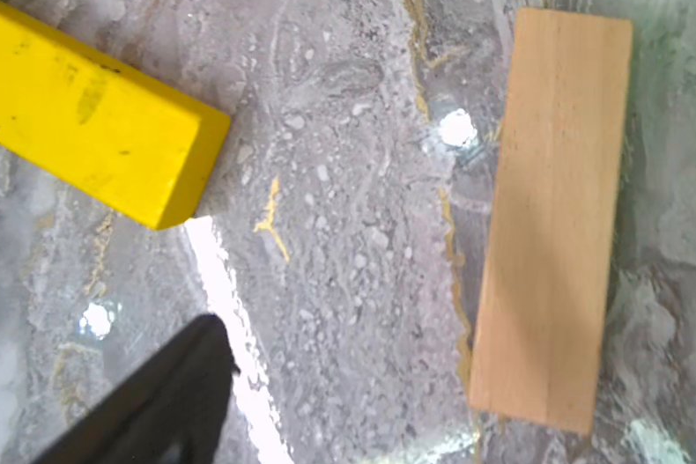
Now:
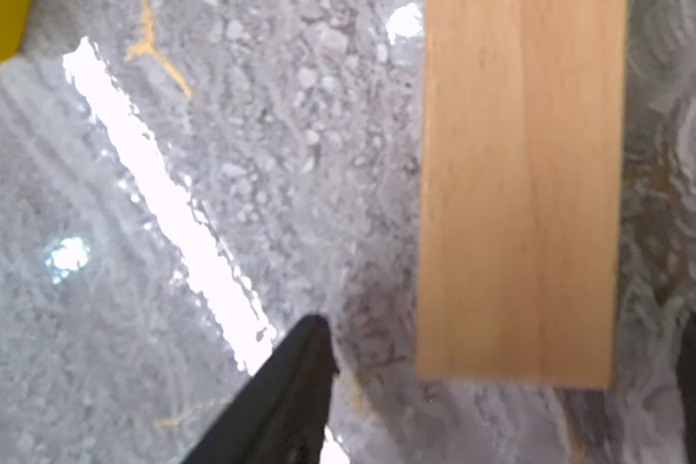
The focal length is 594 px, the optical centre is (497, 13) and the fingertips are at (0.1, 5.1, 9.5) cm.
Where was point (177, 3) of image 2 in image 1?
[290, 199]
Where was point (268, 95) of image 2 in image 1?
[335, 268]
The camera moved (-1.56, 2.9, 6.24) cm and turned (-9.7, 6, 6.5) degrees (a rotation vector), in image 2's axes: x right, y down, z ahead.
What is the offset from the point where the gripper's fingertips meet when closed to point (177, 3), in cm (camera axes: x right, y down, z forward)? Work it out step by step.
Same point in image 1: (290, 199)
Lens distortion: small, but non-square pixels can throw off triangulation
Depth by eye ≈ 10.2 cm
Right of the camera = (x - centre x) × depth / focal length = (177 - 497) × 10.2 / 594 = -5.5 cm
Down from the camera = (y - centre y) × depth / focal length = (3 - 13) × 10.2 / 594 = -0.2 cm
From the fingertips = (right, down, depth) - fingertips = (-5.5, -0.2, 10.2) - (0.1, 5.1, 9.5) = (-5.6, -5.3, 0.7) cm
Between the fingers? no
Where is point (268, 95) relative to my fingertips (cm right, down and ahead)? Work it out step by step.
Same point in image 1: (335, 268)
Lens distortion: small, but non-square pixels can throw off triangulation
Depth by eye ≈ 10.2 cm
Right of the camera = (x - centre x) × depth / focal length = (268 - 497) × 10.2 / 594 = -3.9 cm
Down from the camera = (y - centre y) × depth / focal length = (95 - 13) × 10.2 / 594 = 1.4 cm
From the fingertips = (right, down, depth) - fingertips = (-3.9, 1.4, 10.2) - (0.1, 5.1, 9.5) = (-4.0, -3.7, 0.7) cm
Between the fingers? no
